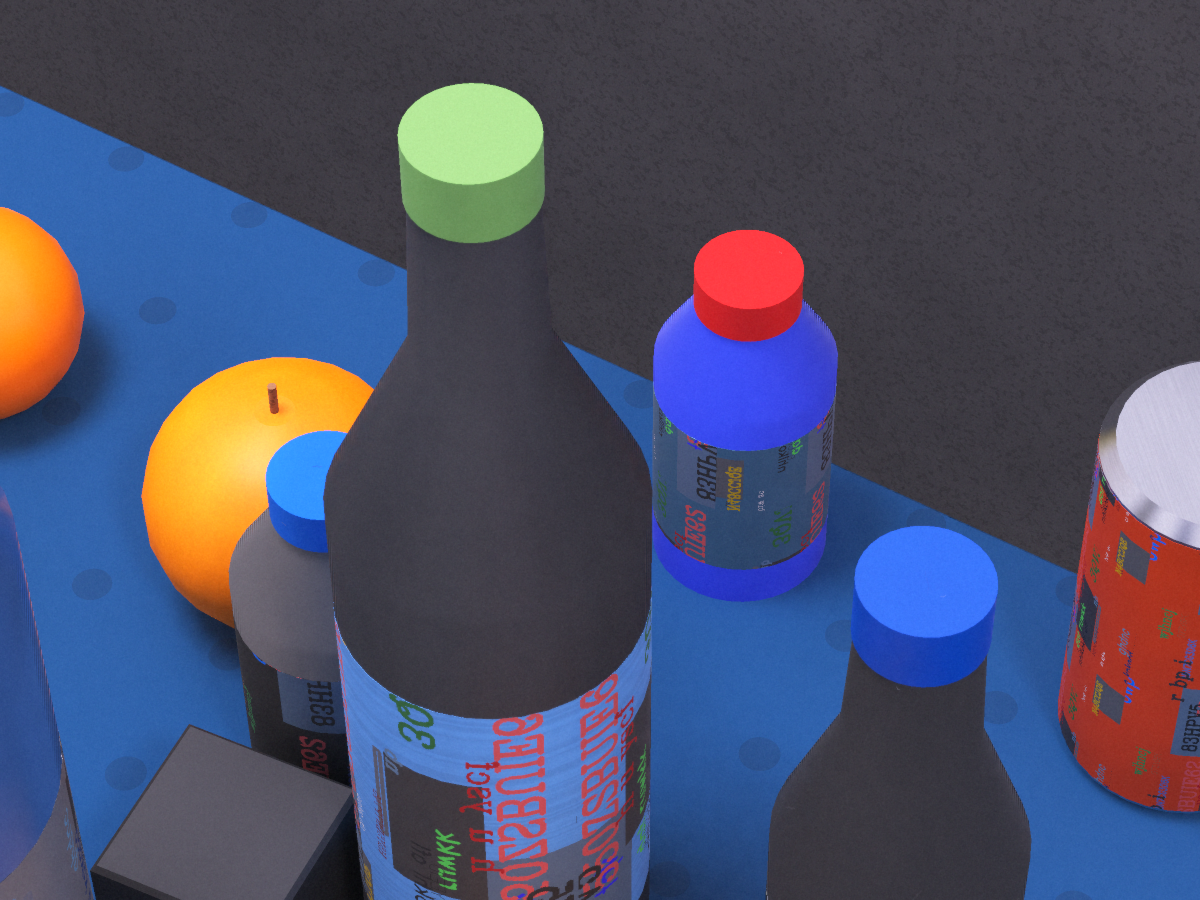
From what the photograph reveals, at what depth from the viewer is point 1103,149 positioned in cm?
128.1

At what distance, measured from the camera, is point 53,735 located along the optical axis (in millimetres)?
782

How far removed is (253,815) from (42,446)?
19.7cm

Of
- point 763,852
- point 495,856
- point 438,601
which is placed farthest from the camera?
point 763,852

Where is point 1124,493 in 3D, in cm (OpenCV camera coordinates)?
(13.4, 1.1, 89.1)

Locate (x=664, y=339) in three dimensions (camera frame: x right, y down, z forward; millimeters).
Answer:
(18, -31, 975)

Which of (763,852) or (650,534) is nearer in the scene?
(650,534)

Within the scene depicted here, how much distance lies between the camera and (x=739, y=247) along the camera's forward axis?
95.7cm

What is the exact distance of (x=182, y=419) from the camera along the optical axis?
0.980 meters

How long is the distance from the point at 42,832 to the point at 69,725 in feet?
0.700

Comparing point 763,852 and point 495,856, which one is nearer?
point 495,856

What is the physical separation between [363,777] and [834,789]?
13.9 cm

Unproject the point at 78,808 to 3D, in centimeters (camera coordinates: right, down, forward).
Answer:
(-14.6, 10.0, 97.4)

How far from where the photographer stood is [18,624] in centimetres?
73.9

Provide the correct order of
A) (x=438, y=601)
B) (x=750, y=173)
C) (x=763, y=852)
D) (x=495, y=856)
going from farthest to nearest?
(x=750, y=173) → (x=763, y=852) → (x=495, y=856) → (x=438, y=601)

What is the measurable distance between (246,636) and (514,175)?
0.241 meters

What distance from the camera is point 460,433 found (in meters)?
0.760

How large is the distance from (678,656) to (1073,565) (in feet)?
1.572

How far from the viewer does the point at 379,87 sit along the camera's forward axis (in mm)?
1495

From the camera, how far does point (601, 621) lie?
79.7 centimetres

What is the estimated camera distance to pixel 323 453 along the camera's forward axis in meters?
0.894

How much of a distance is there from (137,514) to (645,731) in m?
0.244
